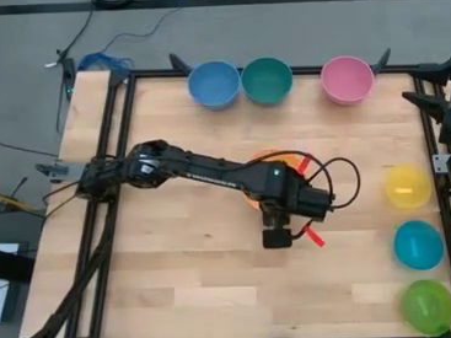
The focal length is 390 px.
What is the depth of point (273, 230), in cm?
81.6
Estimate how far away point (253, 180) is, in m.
0.671
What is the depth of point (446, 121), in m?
0.612
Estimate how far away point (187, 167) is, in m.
0.675
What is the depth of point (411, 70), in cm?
70.5
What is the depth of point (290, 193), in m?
0.711
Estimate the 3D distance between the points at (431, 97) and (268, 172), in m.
0.304
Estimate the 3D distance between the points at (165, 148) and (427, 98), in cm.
45.9
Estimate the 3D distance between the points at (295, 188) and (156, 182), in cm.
25.1
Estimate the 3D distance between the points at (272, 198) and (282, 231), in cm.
17.7
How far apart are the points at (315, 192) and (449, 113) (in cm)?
27.0
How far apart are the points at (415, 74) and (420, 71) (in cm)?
1.1
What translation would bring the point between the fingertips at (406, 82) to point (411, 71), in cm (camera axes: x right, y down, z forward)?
1.1, -2.1, 0.6
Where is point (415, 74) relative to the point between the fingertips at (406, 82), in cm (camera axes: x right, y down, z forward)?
2.0, -1.6, 0.7
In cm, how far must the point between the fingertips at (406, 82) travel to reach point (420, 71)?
3.2
